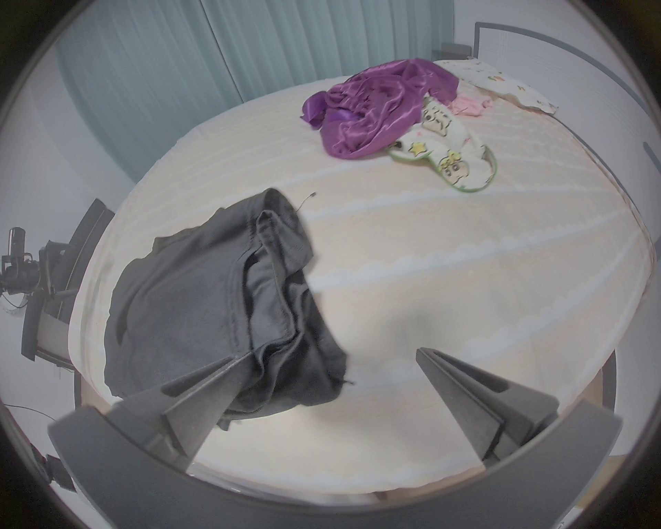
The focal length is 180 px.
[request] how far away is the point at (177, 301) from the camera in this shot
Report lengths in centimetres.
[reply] Estimated at 14.0 centimetres.
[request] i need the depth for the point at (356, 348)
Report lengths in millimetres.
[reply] About 115 millimetres.
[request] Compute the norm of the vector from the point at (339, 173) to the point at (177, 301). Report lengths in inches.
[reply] The distance is about 9.1 inches.
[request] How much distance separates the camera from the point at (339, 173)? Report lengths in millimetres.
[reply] 211 millimetres from the camera.
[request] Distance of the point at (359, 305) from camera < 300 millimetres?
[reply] yes
